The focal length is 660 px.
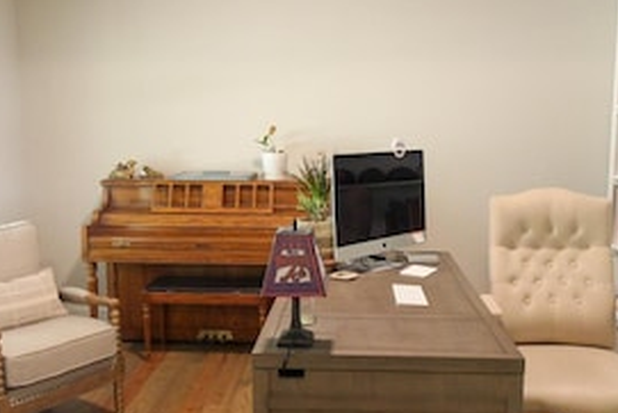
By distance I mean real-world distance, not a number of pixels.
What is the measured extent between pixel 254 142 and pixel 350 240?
1.67m

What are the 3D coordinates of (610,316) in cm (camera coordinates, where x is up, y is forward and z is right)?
(-44, 263, 121)

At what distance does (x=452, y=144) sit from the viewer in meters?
4.11

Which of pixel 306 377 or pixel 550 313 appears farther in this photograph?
pixel 550 313

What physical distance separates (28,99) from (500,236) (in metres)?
3.08

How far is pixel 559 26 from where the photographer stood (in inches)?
157

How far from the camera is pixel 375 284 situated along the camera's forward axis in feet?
8.18

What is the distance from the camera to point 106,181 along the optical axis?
13.1ft

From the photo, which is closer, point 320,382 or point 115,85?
point 320,382

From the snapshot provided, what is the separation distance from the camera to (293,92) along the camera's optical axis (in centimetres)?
413

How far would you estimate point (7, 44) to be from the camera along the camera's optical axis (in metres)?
4.07

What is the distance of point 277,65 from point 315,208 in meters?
1.01

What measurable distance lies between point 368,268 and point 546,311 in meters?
0.74

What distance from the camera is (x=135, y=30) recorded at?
4.15m

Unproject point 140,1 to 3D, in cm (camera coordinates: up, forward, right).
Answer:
(127, 412, -104)

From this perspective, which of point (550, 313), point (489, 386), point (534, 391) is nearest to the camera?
point (489, 386)

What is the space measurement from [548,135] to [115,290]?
2.84 m

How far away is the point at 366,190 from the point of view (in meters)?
2.70

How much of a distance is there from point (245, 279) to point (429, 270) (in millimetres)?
1648

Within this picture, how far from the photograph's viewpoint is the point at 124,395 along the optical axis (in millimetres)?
3351

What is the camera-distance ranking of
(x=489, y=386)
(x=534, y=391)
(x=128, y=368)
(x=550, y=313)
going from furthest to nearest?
(x=128, y=368) > (x=550, y=313) > (x=534, y=391) > (x=489, y=386)

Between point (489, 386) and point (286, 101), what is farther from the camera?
point (286, 101)

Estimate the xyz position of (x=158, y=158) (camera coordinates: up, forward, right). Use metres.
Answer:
(0.30, 4.20, -0.95)
